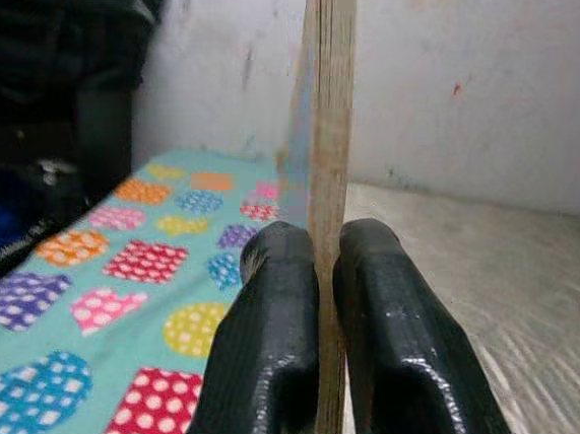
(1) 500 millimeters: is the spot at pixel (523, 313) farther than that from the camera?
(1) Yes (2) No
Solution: (1) Yes
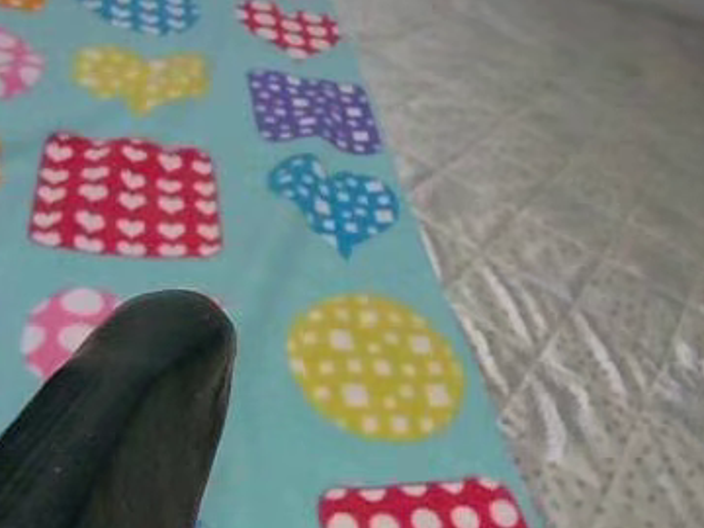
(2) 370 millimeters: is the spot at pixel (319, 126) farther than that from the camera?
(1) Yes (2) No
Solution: (1) Yes
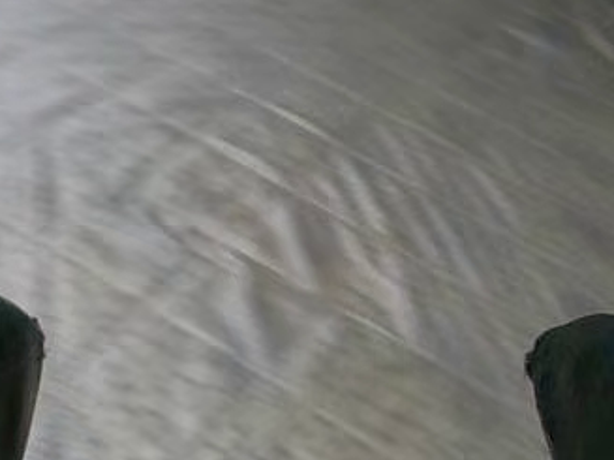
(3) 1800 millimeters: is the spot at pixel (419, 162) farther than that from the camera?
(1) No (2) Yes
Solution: (1) No
